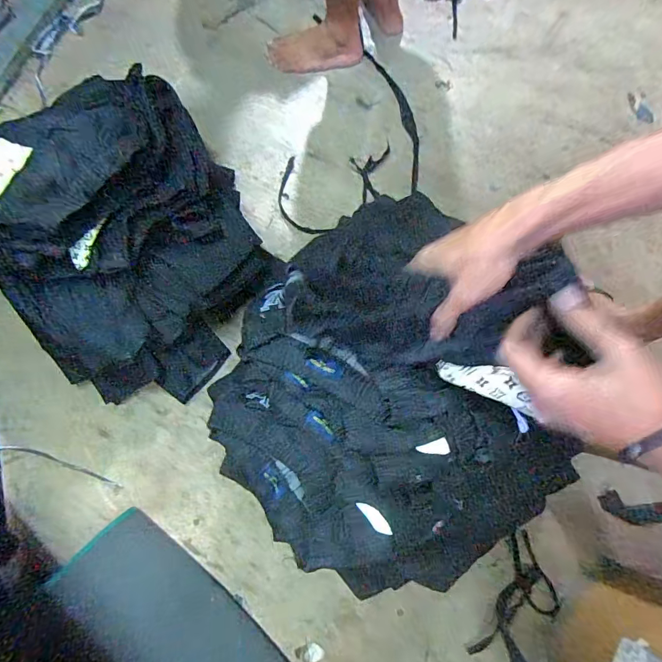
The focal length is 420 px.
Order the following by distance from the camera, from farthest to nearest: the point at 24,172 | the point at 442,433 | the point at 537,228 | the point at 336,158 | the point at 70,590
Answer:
the point at 336,158
the point at 70,590
the point at 24,172
the point at 442,433
the point at 537,228

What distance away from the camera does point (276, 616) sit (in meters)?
0.80

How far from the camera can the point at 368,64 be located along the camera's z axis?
113.5 cm

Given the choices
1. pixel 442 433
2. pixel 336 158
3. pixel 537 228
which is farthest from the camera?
pixel 336 158

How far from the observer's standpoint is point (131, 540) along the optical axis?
81.8 cm

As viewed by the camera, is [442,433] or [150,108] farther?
[150,108]

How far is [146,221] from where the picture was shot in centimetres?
76.4

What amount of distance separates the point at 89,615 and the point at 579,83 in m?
1.63

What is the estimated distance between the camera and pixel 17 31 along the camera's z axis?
1102mm

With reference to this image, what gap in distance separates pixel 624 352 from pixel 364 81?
103.8 centimetres

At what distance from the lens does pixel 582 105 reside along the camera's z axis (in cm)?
111.5

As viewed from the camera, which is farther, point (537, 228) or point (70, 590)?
point (70, 590)

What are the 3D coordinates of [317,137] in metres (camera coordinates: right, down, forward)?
(-0.036, -0.474, 1.069)

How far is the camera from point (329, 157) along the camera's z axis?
1068 mm

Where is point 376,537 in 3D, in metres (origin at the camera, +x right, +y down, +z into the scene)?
(0.060, 0.279, 0.546)

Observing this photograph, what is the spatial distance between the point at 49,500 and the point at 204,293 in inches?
22.22

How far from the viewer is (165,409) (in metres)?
0.91

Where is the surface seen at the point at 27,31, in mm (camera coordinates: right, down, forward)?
(-783, -765, 1096)

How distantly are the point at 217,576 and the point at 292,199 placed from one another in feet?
2.85

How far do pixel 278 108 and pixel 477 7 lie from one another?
0.59 meters

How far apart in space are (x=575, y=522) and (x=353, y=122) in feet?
3.43

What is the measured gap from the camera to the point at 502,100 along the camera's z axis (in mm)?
1115

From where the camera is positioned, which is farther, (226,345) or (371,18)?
(371,18)
